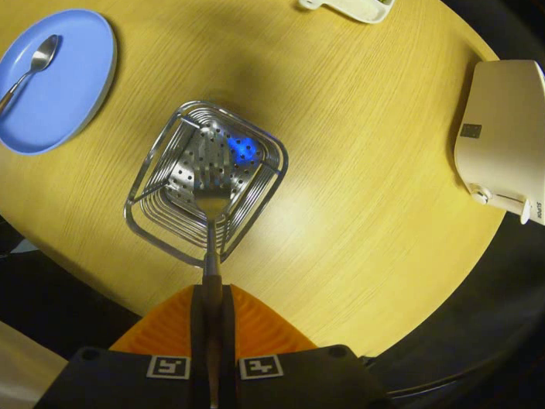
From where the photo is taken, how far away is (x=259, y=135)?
0.728 feet

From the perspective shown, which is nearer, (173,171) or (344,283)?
(173,171)

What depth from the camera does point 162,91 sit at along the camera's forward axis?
0.21 m

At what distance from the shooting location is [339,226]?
0.874 ft

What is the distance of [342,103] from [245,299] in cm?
22.3

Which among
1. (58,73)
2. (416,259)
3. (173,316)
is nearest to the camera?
(173,316)

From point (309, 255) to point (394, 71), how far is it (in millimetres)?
259

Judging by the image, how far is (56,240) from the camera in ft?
0.75

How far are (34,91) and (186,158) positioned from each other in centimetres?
23.3

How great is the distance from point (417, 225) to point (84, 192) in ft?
1.29

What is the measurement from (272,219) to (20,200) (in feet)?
1.07

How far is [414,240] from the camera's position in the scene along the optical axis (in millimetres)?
286

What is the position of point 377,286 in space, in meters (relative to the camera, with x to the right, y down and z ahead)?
(0.142, 0.120, 0.296)

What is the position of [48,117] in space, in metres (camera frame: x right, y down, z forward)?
(-0.247, -0.114, 0.186)

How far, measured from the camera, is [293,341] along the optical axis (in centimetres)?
8.8

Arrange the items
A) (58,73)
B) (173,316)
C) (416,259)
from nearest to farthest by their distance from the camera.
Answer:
(173,316), (58,73), (416,259)

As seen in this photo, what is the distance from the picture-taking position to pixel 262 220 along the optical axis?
0.830ft

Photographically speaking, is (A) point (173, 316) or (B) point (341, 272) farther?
(B) point (341, 272)

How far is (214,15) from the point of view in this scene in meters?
0.19

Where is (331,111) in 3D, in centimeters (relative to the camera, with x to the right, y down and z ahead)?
(6.4, -10.5, 23.5)

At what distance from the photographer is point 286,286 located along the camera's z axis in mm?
276

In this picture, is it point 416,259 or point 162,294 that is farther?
point 416,259

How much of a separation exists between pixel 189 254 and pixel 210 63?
227 mm
